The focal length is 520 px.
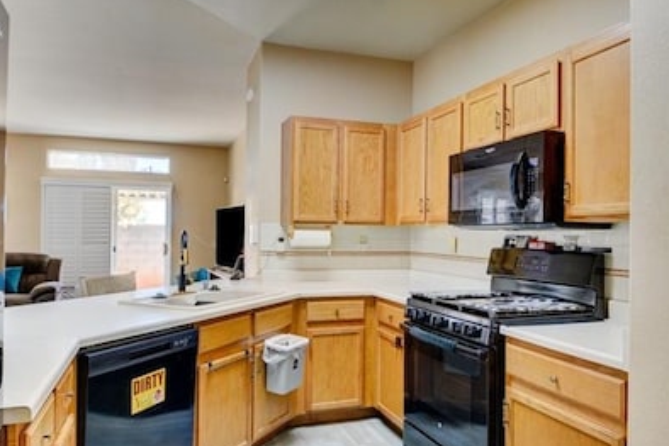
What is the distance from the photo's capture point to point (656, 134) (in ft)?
4.68

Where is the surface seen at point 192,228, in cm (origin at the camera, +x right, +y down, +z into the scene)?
(-231, 8, 853)

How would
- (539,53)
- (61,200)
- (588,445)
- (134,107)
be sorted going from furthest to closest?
(61,200)
(134,107)
(539,53)
(588,445)

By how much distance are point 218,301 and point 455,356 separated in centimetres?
123

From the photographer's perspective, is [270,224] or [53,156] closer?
[270,224]

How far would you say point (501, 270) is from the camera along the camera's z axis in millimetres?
2843

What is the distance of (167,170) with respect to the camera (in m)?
8.31

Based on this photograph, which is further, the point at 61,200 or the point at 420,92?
the point at 61,200

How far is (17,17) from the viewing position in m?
3.47

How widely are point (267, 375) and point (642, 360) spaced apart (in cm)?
195

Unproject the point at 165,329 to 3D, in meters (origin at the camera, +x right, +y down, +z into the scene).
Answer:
(-0.70, 0.45, 2.17)

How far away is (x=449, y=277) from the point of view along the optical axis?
3546 millimetres

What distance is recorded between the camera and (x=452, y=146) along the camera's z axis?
3.10 m

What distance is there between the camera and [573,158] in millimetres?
2201

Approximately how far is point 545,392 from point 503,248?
44.6 inches

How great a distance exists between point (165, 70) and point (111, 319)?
306 cm

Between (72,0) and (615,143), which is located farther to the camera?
(72,0)

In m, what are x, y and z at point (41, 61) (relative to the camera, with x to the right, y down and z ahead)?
(-2.46, -1.36, 4.40)

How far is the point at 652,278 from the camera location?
143 centimetres

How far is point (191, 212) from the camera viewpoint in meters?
8.47

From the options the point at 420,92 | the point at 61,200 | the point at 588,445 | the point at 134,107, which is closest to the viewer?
the point at 588,445

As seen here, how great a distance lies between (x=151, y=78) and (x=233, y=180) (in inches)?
134

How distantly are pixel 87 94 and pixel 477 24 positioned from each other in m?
4.08
